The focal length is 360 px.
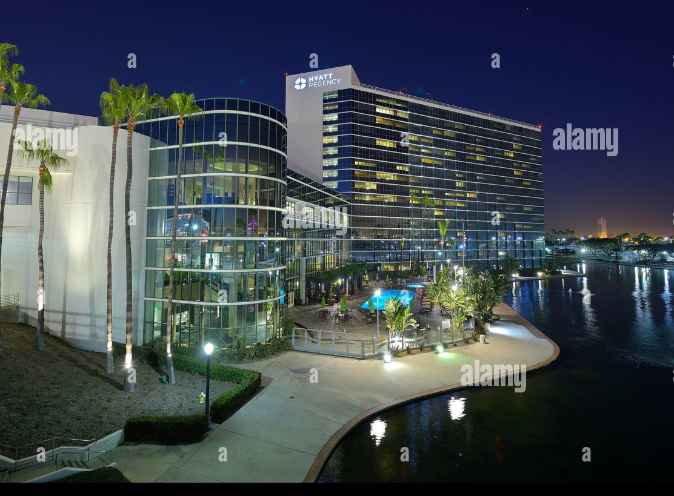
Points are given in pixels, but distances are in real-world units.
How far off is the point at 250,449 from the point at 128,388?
8.69 metres

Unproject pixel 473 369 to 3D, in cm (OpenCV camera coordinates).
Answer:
(867, 778, 2376)

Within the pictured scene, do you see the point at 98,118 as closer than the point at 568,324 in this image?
Yes

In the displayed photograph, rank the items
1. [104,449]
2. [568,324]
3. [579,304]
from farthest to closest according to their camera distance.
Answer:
[579,304] > [568,324] > [104,449]

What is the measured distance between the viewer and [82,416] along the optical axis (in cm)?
1491

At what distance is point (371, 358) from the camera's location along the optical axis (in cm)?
2497

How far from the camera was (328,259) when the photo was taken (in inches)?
2204

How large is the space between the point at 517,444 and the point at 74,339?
27.1m

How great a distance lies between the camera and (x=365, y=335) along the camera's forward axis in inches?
1194

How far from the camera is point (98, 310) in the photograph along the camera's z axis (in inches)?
927

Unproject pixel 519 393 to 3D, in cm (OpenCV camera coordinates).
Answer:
(1039, 835, 2141)

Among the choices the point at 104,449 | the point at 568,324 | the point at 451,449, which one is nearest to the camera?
the point at 104,449

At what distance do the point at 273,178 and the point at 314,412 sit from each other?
16.9 metres

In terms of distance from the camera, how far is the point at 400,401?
18.8 m

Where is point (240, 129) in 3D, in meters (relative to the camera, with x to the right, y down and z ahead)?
(-7.07, -8.63, 25.59)

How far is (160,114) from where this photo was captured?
26.3m

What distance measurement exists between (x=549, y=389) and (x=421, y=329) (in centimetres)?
1041

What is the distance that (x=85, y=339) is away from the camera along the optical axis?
23.7 meters

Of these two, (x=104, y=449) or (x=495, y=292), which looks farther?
(x=495, y=292)

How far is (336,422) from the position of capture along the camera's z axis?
1616cm

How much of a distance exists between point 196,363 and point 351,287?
3915 cm

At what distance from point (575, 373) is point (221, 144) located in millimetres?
28956

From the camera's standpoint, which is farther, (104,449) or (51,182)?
(51,182)
